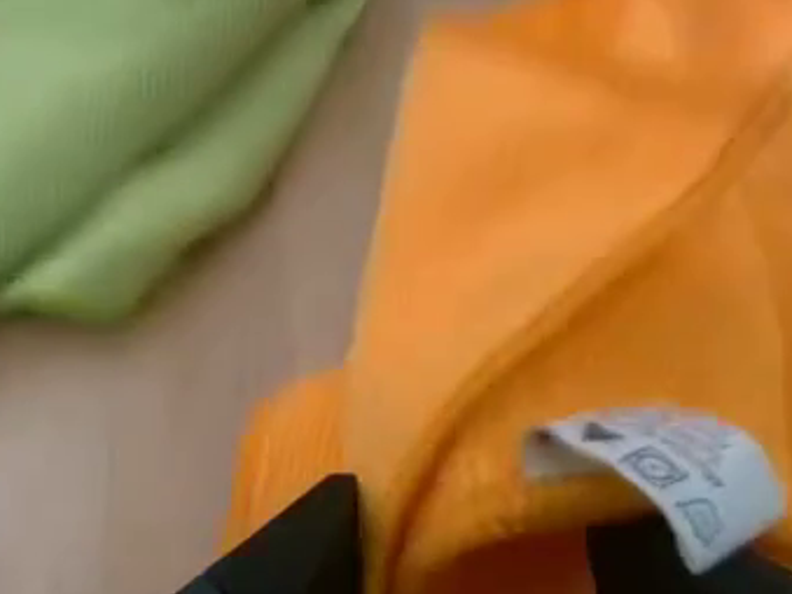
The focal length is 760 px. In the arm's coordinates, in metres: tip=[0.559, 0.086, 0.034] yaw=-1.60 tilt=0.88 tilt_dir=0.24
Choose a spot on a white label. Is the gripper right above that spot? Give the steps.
White label: pixel (664, 473)
Where the gripper would land: (491, 500)
Error right in the image ~ 0.023 m
Error up in the image ~ -0.006 m (as if seen from straight overhead; perspective puts the point's pixel above the landing spot)
Image right, in the arm's axes = (cos(yaw), sin(yaw)) = (cos(-1.60), sin(-1.60)) = (-0.029, -1.000)
Image up, in the arm's axes = (-sin(yaw), cos(yaw)) = (1.000, -0.029)
Move = error right * image right + error up * image up = 0.023 * (-0.029, -1.000) + (-0.006) * (1.000, -0.029) = (-0.007, -0.023) m
Target = tip + move = (0.559, 0.086) + (-0.007, -0.023) = (0.552, 0.063) m
Length of the move = sqrt((-0.007)**2 + (-0.023)**2) = 0.024 m
Lined up (within 0.02 m)? 0.024 >= 0.02, so no
